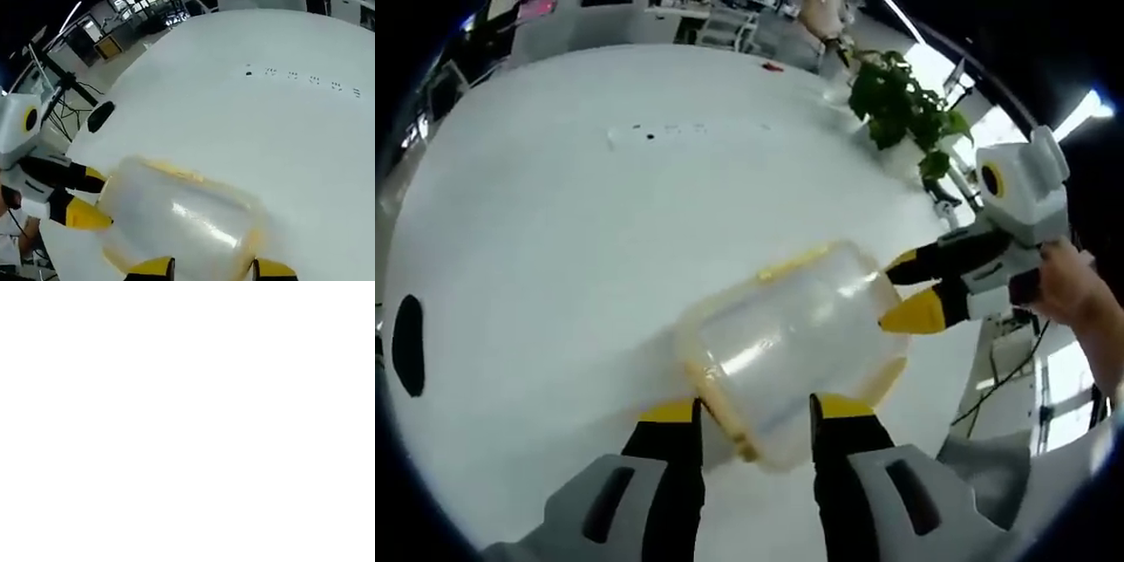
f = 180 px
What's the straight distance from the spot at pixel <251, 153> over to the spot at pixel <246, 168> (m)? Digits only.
0.022
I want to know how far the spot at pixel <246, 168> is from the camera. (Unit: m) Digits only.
0.206
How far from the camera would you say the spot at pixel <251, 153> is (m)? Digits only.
0.214
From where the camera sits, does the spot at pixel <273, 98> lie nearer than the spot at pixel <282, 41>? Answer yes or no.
yes
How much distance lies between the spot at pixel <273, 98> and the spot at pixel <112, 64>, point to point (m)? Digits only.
4.341
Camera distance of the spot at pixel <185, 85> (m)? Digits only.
0.366
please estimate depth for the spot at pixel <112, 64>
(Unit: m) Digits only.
3.671
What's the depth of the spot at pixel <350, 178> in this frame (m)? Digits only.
0.138
